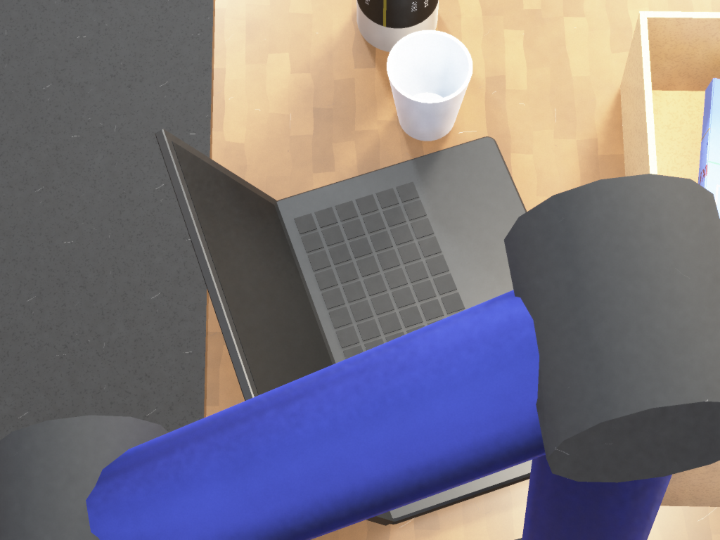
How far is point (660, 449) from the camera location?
0.67 metres

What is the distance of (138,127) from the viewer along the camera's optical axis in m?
2.23

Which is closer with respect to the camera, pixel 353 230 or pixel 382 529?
pixel 382 529

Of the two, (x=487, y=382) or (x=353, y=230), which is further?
(x=353, y=230)

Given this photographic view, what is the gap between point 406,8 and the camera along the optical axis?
1.44 meters

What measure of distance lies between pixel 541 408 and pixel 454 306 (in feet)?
2.34

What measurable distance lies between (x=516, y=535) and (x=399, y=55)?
42.8 cm

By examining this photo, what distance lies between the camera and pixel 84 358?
2.09m

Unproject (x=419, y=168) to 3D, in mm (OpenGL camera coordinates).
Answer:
(53, 90, -1441)

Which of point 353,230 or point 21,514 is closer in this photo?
point 21,514

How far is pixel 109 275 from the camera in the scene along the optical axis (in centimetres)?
213.7

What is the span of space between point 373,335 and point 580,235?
0.71 metres

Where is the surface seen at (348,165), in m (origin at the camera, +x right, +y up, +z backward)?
(-0.010, 0.094, -1.456)

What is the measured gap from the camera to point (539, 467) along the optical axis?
0.82 m

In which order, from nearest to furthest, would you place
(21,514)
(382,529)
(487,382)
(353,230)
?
(487,382) < (21,514) < (382,529) < (353,230)

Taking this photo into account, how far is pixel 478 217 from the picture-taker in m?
1.42

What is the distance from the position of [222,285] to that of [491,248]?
0.29 meters

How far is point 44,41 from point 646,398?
179.9cm

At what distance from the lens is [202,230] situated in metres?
1.23

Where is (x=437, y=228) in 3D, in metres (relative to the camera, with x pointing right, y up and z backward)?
(0.068, 0.036, -1.415)

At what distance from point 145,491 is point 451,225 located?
2.280 feet

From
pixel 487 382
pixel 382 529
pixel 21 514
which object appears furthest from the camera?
pixel 382 529

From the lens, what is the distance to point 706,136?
54.77 inches
